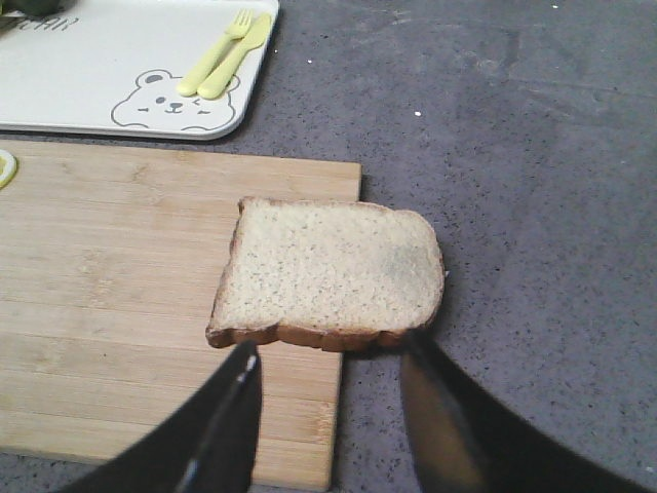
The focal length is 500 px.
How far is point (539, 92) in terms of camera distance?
490 millimetres

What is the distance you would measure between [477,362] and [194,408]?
0.838 ft

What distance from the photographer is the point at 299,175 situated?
1.303 ft

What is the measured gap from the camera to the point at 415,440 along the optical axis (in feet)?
0.342

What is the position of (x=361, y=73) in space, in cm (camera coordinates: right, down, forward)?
(3.1, -16.8, 52.2)

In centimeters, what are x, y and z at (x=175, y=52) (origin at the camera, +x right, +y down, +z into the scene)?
(-16.9, -19.6, 54.5)

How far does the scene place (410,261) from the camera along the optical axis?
0.319m

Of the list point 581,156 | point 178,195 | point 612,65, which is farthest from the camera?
point 612,65

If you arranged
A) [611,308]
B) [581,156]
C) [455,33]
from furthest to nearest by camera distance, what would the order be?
[455,33]
[581,156]
[611,308]

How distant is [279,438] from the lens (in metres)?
0.266

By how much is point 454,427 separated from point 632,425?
261 millimetres

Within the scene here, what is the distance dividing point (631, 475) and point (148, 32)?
1.967 ft

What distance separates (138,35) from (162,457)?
59.5 centimetres

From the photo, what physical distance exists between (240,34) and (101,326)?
37.4 cm

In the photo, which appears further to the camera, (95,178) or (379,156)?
(379,156)

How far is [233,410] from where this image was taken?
8.8 centimetres

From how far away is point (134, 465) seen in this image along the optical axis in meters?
0.071

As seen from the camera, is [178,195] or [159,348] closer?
[159,348]

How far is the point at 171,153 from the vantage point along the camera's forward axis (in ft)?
1.362

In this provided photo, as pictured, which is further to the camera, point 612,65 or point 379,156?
point 612,65

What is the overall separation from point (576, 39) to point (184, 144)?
0.430 meters

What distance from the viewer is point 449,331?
32.4 centimetres

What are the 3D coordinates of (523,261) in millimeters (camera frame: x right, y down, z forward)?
(136, 19, 358)
